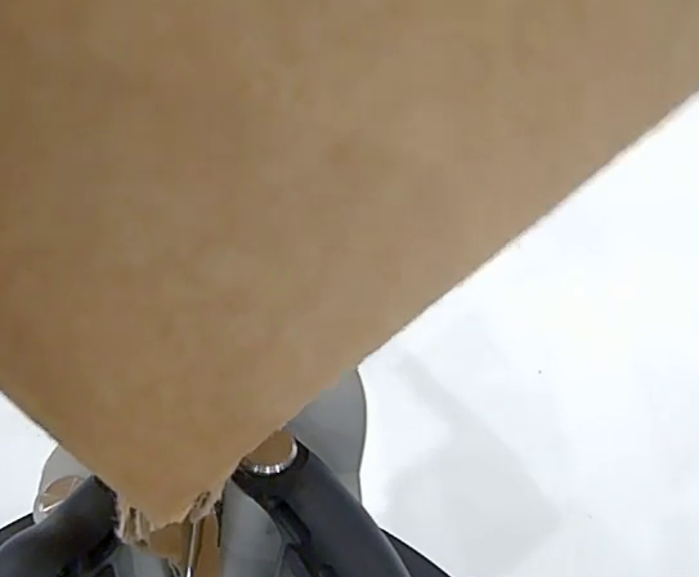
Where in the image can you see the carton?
(142, 16)

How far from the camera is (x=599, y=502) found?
8.60 inches

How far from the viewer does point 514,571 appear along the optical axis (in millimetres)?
208

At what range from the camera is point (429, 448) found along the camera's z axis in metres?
0.227

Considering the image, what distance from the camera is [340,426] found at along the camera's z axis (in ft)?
0.335

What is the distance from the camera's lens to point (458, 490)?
220 millimetres

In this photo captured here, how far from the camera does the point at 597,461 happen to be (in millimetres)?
225

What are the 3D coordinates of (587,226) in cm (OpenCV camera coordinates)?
(9.1, -2.3, 26.9)

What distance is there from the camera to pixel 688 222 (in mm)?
269

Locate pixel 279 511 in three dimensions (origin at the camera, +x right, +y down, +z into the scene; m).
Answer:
(-0.010, 0.029, 0.079)

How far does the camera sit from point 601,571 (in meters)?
0.208
